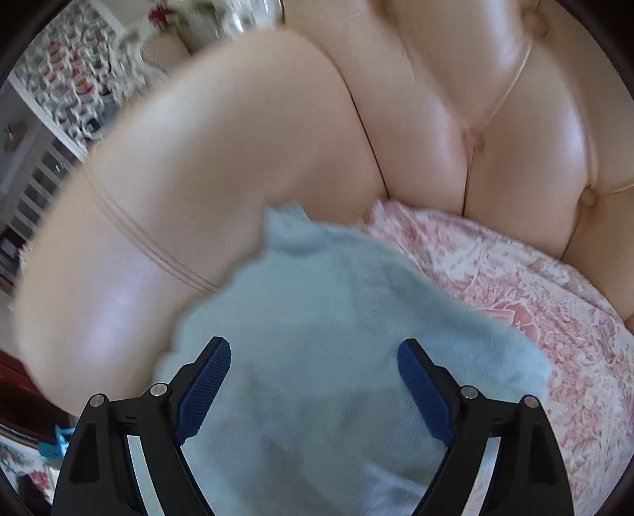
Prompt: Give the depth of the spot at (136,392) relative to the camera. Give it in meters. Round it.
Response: 0.21

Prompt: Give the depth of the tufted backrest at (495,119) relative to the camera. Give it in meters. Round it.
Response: 0.13

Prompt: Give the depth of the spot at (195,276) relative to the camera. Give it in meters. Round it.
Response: 0.20

